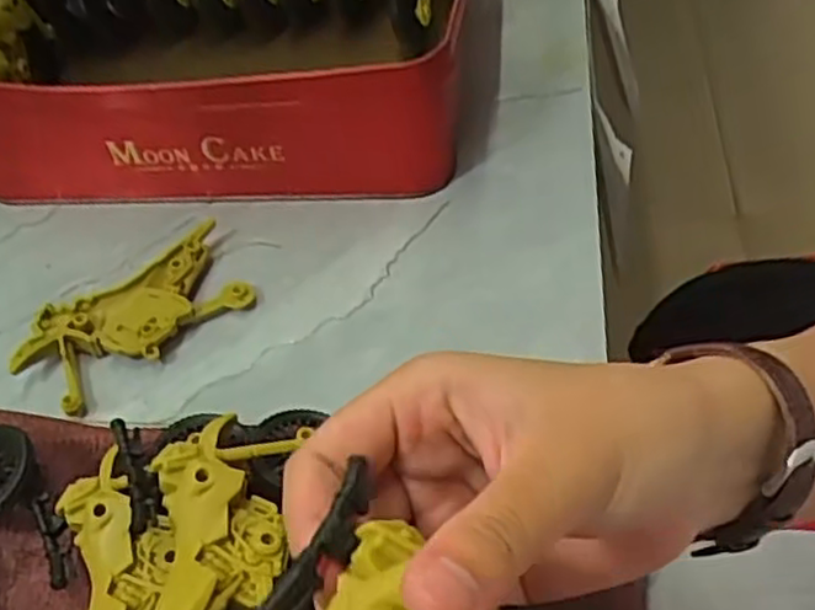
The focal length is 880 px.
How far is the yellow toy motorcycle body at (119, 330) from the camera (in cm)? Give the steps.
Edge pixels: (11, 373), (213, 244)
Actual size ≈ 10.1 cm
Size in the image = sqrt((213 - 11)^2 + (373 - 244)^2) = 240 px
Distance = focal length * actual size / size in the image = 880 * 10.1 / 240 = 37.0 cm
